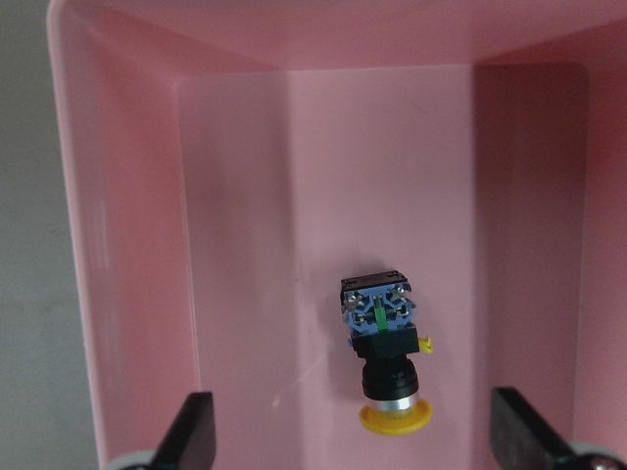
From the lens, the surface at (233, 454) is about 26 cm away.
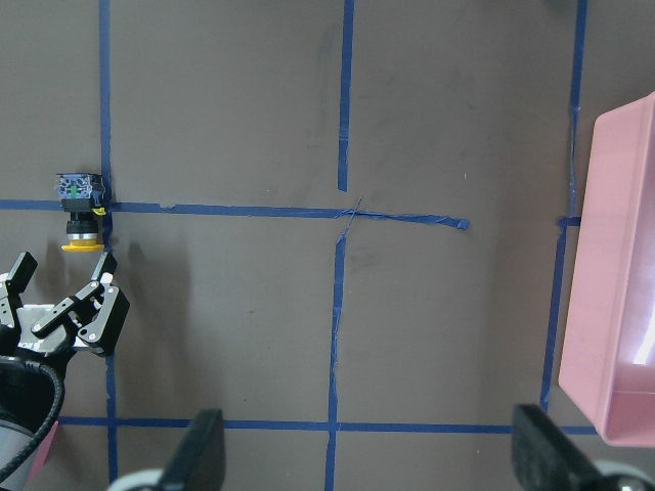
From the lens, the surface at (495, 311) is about 51 cm away.
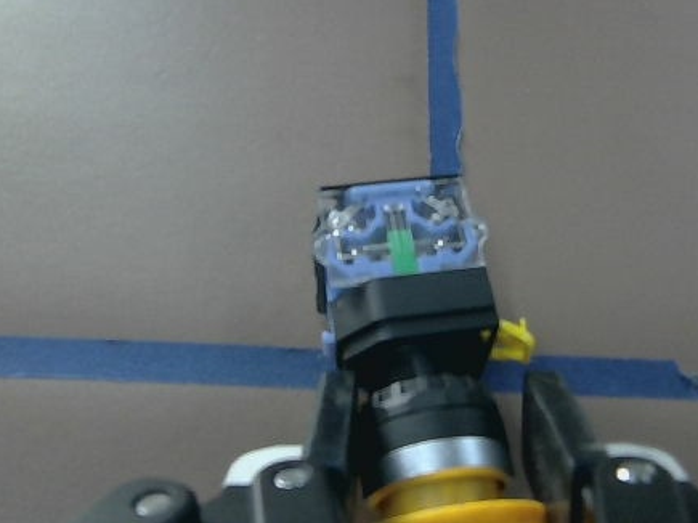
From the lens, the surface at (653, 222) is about 20 cm away.
